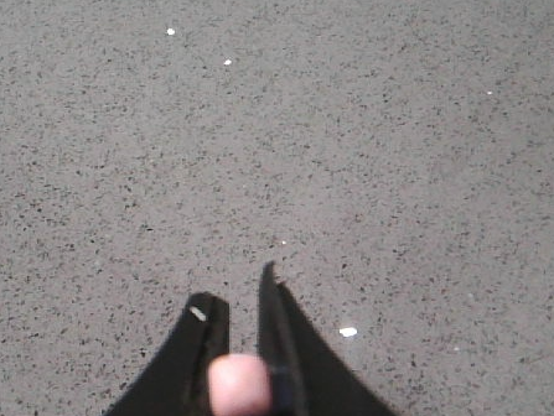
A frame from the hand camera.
Looking through the camera, point (x=202, y=291) is about 338 mm away.
Measured in 3D, the distance from point (x=202, y=291) to point (x=165, y=203) is 64 mm.
Measured from the camera, point (x=460, y=16) is 449 mm away.
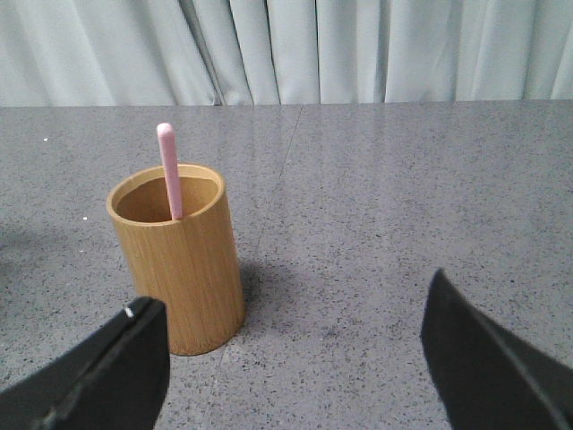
Looking through the camera, point (x=313, y=92) is about 756 mm away.
Measured in 3D, the distance from point (x=111, y=16) to point (x=248, y=412) is 669 mm.
Measured from the camera, point (x=138, y=20) is 735 mm away.
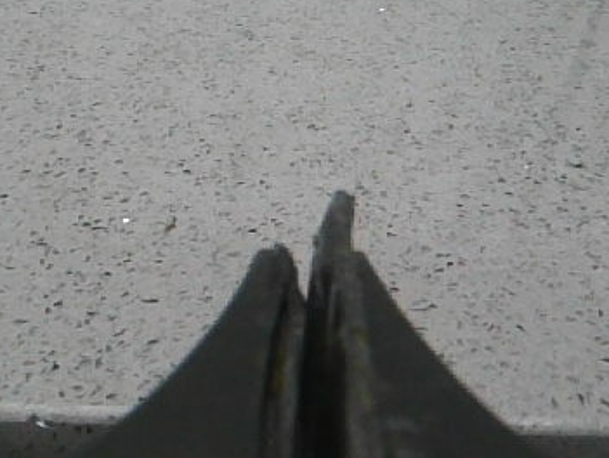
Looking through the camera, point (x=281, y=429) is about 82 mm away.
Measured in 3D, the distance from point (x=21, y=339) to point (x=167, y=122) is 109 mm.
Measured from the camera, point (x=394, y=82) is 329 mm away.
